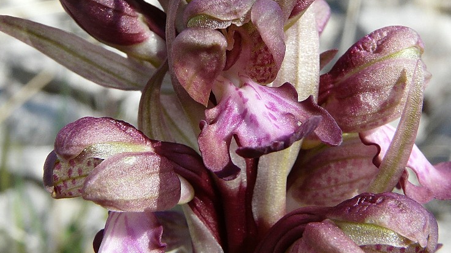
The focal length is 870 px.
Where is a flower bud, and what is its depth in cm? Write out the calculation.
Location: (112, 167)
Edges: (52, 151), (193, 192)
Span in the image = sqrt((193 - 52)^2 + (192 - 151)^2) = 147 px
True span: about 1.8 cm
Distance = focal length * true span / span in the image = 870 * 1.8 / 147 = 10.7 cm
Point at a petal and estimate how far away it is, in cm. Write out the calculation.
Location: (259, 122)
Edges: (201, 132), (327, 113)
Span in the image = sqrt((327 - 201)^2 + (132 - 113)^2) = 127 px
True span: about 1.5 cm
Distance = focal length * true span / span in the image = 870 * 1.5 / 127 = 10.3 cm
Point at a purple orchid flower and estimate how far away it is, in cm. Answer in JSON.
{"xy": [237, 95], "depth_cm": 10.7}
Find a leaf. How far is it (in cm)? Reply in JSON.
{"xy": [76, 53], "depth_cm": 12.1}
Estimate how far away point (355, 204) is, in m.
0.110
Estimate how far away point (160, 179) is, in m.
0.108
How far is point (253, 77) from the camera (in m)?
0.110
